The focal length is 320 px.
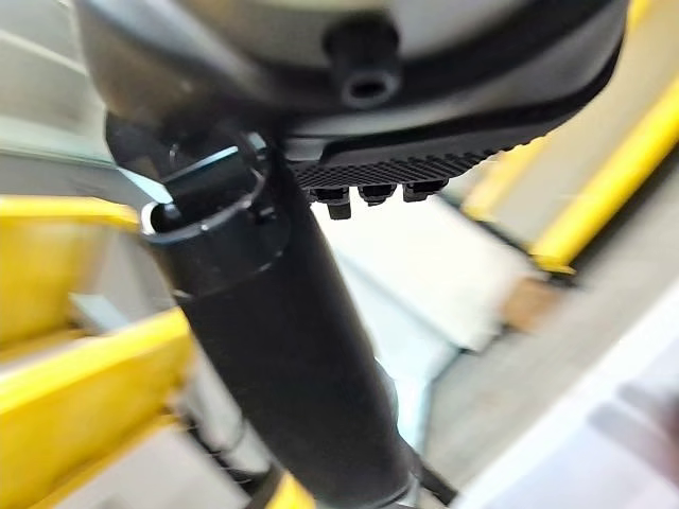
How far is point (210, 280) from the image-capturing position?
55 mm

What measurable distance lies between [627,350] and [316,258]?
0.285m

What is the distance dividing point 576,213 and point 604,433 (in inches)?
49.49

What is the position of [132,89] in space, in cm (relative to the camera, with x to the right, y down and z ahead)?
(-3.3, -2.8, 5.1)

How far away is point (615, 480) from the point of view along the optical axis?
229 millimetres

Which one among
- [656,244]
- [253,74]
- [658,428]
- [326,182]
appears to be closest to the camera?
[253,74]

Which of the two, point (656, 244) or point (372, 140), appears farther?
point (656, 244)

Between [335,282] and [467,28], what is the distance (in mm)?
47

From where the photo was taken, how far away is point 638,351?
231mm

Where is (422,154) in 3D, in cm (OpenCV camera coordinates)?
(1.9, -2.5, 7.3)

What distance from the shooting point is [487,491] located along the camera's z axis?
278mm

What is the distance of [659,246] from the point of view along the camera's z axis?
0.995m

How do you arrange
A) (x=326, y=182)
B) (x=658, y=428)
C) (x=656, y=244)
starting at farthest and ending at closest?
(x=656, y=244) > (x=658, y=428) > (x=326, y=182)

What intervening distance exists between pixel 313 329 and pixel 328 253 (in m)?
0.015

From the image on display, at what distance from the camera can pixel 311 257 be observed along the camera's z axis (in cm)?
6.0

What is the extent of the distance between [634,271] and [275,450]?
135.9cm

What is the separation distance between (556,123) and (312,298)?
5.8cm

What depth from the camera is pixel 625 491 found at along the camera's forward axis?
225mm

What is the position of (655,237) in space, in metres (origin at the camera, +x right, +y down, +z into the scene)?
(1.036, -0.091, 1.038)

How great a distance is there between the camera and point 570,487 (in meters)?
0.244

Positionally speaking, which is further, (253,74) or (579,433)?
(579,433)

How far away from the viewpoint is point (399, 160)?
7.7 centimetres

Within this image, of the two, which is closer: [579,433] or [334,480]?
[334,480]
